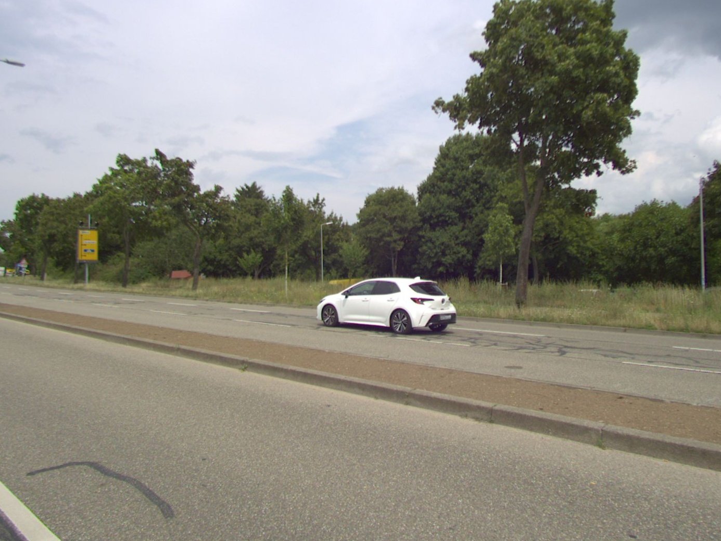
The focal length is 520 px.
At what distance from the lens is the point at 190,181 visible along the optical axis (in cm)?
3703

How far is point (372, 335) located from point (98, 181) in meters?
38.3

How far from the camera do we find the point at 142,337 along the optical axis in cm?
995

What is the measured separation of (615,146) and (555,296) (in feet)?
32.5

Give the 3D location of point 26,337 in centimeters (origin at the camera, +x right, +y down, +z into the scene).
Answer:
(-726, 141, 1155)

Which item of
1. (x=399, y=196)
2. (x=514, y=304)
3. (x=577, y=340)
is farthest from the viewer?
(x=399, y=196)

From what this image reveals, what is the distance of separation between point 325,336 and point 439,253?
3391 centimetres

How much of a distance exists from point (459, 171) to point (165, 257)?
32478 millimetres

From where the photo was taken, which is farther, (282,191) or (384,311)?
(282,191)

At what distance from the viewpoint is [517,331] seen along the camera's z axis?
1415 centimetres

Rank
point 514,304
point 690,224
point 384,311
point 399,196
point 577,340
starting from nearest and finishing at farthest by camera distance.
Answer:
1. point 577,340
2. point 384,311
3. point 514,304
4. point 690,224
5. point 399,196

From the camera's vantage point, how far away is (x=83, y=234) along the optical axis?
164 ft

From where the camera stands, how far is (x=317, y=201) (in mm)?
58931

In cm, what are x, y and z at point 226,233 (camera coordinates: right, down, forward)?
(-918, -250, 3602)

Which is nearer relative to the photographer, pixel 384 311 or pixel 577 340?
pixel 577 340

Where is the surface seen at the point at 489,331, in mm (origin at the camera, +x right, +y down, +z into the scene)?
(3505, 1612, 14003)

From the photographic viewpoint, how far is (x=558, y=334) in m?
13.6

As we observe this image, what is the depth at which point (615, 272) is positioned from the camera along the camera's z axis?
129 ft

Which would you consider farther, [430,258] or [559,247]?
[430,258]

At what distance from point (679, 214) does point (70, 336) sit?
127 feet

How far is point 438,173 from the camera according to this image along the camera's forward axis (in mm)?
48144

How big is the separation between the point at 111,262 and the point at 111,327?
61142 millimetres

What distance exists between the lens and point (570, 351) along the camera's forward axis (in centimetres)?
978
